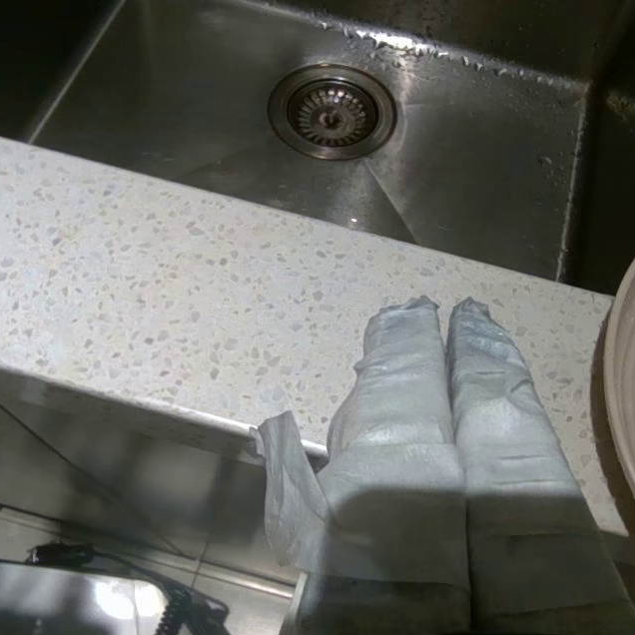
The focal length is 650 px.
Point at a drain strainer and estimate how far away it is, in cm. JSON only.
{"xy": [331, 111], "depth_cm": 59.3}
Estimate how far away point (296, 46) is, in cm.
62.5
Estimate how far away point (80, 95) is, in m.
0.575
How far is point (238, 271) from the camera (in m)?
0.245
